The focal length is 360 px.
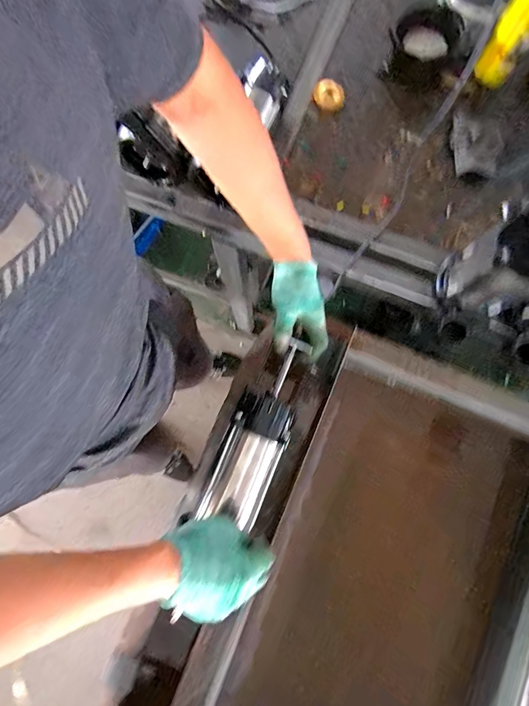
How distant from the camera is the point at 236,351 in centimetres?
142.8

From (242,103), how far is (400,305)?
1.332 feet

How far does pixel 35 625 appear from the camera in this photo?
0.294m

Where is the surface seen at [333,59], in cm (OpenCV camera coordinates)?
(13.9, -59.2, 73.6)

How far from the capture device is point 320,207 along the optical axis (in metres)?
0.669

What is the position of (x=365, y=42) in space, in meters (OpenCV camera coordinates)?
(0.200, -0.613, 0.719)

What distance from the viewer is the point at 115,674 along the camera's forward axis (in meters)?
0.526

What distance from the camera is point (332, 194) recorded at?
26.74 inches

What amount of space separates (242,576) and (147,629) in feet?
1.009

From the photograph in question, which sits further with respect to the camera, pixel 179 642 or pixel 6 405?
pixel 179 642

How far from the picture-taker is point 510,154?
0.659 m

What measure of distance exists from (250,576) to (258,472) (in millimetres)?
136

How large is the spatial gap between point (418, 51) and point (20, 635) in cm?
94.7

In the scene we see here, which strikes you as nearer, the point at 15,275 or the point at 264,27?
the point at 15,275

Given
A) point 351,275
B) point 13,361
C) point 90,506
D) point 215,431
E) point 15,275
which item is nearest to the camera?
point 15,275

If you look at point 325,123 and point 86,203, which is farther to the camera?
point 325,123

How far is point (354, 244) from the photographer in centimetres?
65.6

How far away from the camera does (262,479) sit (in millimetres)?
502

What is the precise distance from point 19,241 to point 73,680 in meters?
0.676

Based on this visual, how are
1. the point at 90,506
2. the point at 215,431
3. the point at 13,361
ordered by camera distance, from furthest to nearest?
the point at 90,506
the point at 215,431
the point at 13,361

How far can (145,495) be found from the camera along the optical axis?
4.407ft

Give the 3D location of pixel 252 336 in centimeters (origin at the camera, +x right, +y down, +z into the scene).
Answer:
(-4.6, -6.2, 140.0)

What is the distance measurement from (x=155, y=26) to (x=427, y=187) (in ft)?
1.827
